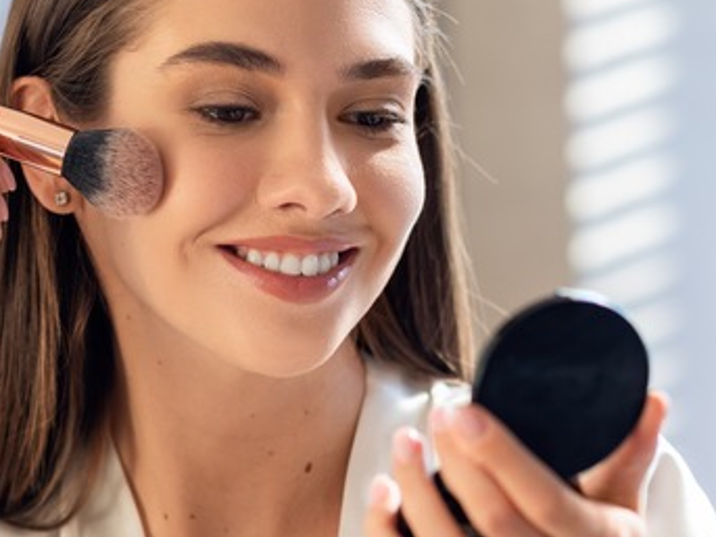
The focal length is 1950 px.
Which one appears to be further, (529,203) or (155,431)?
(529,203)

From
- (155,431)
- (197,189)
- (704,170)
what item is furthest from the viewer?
(704,170)

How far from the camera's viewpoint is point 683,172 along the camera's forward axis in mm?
2138

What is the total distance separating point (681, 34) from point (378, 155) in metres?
1.20

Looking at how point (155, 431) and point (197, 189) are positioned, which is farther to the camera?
point (155, 431)

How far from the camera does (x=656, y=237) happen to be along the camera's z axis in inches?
84.4

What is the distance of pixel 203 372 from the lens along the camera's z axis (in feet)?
3.63

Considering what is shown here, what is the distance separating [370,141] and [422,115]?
175 mm

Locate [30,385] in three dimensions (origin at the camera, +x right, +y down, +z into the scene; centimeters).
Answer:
(-19, 7, 116)

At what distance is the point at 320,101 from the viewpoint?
971 mm

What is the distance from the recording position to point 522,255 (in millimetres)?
2219

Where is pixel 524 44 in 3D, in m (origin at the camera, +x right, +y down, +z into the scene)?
(0.19, -0.25, 2.21)

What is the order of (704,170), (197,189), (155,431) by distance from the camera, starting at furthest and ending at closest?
(704,170)
(155,431)
(197,189)

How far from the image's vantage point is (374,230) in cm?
101

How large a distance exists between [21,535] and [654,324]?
44.7 inches

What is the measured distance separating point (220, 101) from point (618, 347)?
36cm

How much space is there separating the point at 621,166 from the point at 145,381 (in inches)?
43.9

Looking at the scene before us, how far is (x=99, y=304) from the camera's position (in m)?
1.18

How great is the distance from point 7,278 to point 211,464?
6.6 inches

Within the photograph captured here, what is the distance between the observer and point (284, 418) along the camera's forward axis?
3.70 feet

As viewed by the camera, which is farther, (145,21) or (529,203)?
(529,203)

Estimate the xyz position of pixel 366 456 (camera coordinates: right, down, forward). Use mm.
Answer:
(5, 109, 1140)

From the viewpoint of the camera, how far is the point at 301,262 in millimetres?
973
